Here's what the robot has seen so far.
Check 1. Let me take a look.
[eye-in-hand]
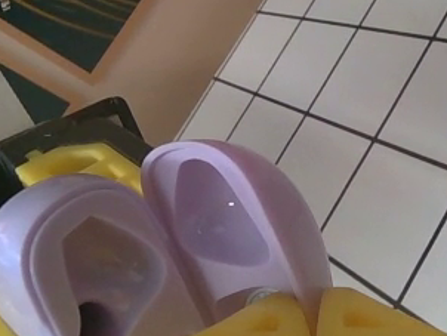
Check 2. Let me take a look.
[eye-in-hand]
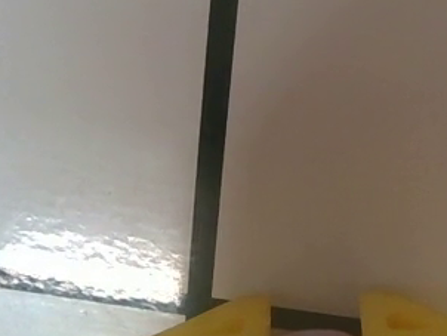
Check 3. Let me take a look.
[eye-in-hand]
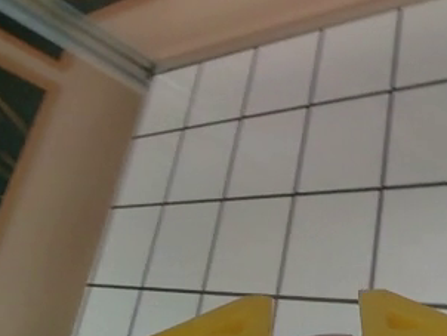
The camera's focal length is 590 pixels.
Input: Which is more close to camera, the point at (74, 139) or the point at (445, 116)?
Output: The point at (445, 116).
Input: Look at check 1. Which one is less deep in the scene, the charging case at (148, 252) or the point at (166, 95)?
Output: The charging case at (148, 252).
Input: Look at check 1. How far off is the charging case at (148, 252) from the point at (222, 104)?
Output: 59.9cm.
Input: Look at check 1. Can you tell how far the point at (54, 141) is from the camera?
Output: 14.9cm.
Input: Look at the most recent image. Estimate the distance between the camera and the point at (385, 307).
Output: 8.3cm.
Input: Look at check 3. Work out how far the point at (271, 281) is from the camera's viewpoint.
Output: 56.7cm.
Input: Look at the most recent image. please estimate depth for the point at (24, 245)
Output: 78.5cm.
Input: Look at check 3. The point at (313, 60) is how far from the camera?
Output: 64.2cm.
